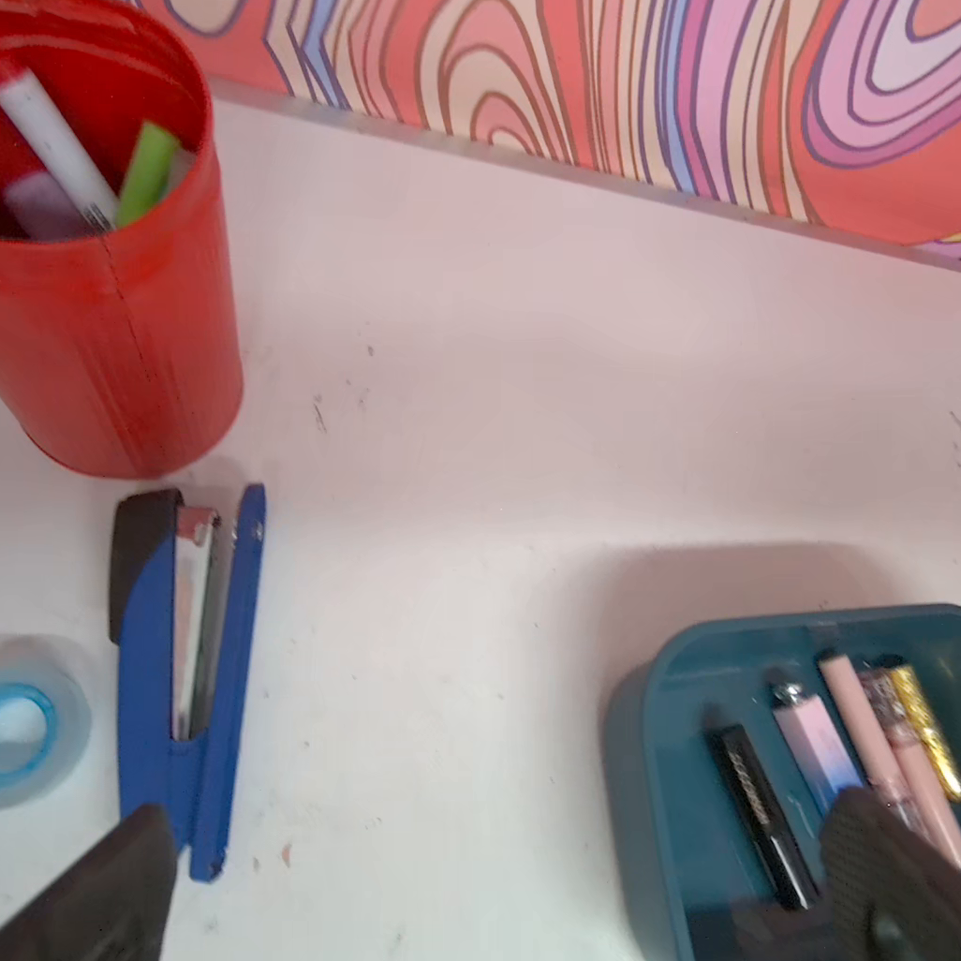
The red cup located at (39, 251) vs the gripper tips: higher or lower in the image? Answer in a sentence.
In the image, the red cup located at (39, 251) appears higher than the gripper tips.
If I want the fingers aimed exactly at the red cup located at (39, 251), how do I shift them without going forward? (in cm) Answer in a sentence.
Move the gripper 12.0 centimeters left and 6.4 centimeters up.
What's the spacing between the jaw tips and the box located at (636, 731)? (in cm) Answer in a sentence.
The box located at (636, 731) is 19.9 centimeters away.
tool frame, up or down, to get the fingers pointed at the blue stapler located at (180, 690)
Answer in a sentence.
For pointing at the blue stapler located at (180, 690), the required vertical shift in the tool frame is down.
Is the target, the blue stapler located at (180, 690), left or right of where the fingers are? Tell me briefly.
Confirmed: left.
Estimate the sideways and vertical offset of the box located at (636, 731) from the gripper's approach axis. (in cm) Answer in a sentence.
To line the gripper up with the box located at (636, 731) in its own frame, it should move 7.1 centimeters right and 12.6 centimeters down.
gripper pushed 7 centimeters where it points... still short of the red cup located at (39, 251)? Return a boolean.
true
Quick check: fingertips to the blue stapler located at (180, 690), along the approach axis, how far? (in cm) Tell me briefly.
13.1 centimeters from the fingertips.
